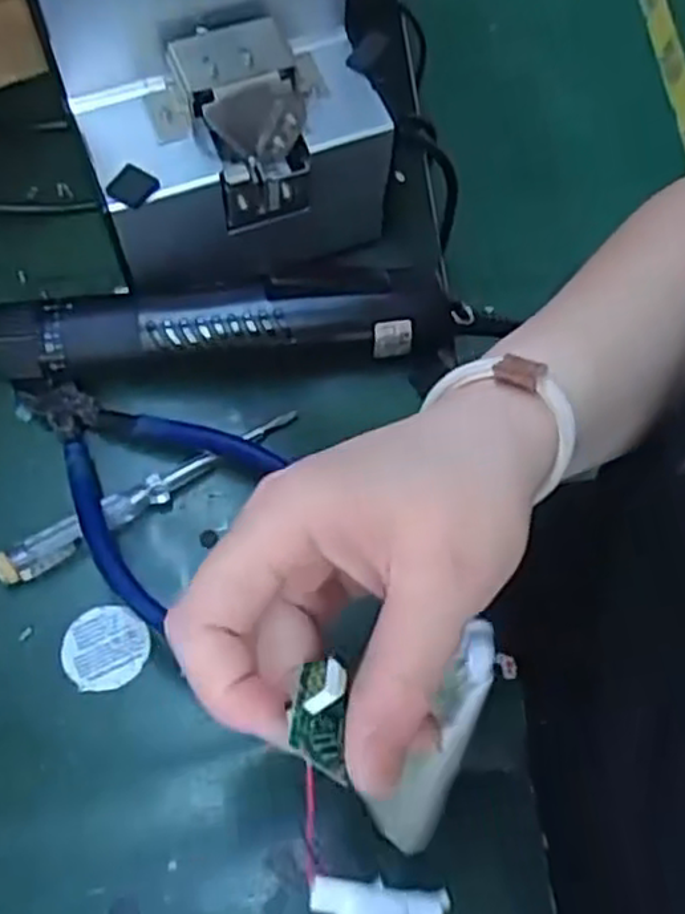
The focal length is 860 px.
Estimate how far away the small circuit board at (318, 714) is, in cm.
22.8
